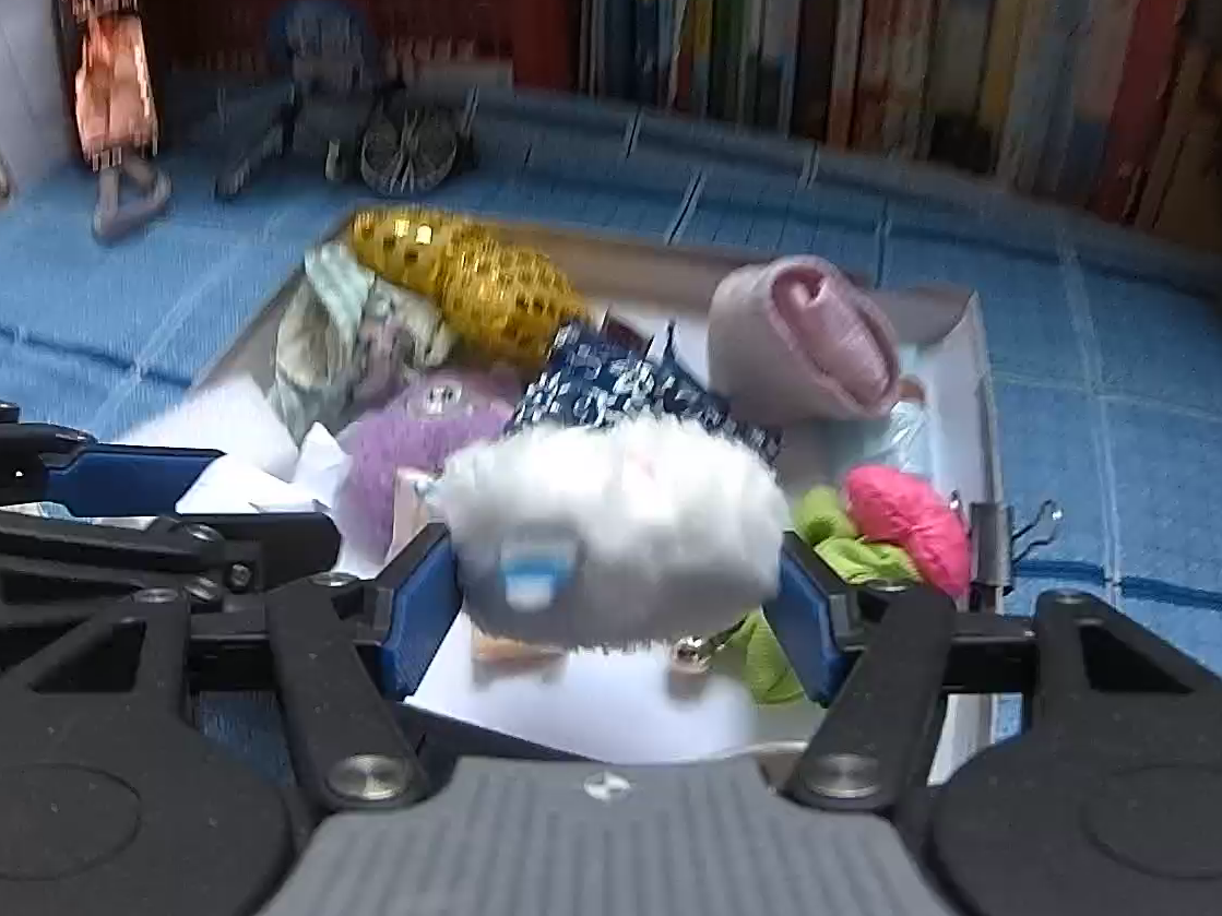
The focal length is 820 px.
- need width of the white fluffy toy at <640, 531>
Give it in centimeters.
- About 3.5 cm
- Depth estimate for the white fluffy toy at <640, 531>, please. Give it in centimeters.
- About 12.1 cm
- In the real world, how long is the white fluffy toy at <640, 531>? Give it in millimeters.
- About 53 mm
